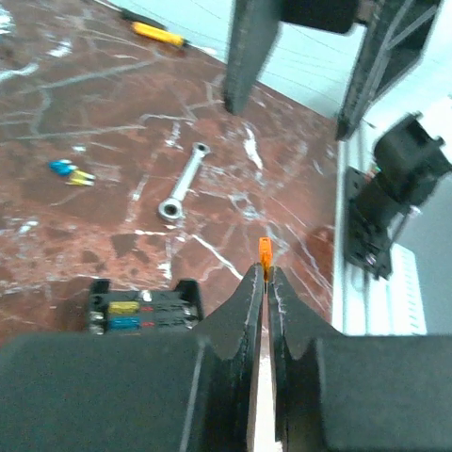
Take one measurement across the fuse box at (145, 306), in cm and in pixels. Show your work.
Real span ≈ 8.5 cm
Endpoints: (88, 306), (202, 306)
Apparent span = 202 - 88 = 114 px
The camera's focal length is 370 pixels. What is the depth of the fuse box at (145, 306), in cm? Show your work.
Distance from the camera = focal length * real span / apparent span = 370 * 8.5 / 114 = 27.6 cm
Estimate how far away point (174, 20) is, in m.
0.627
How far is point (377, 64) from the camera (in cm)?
14.3
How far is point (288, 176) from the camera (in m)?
0.512
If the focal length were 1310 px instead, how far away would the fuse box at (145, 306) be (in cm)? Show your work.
Distance from the camera = focal length * real span / apparent span = 1310 * 8.5 / 114 = 97.7 cm
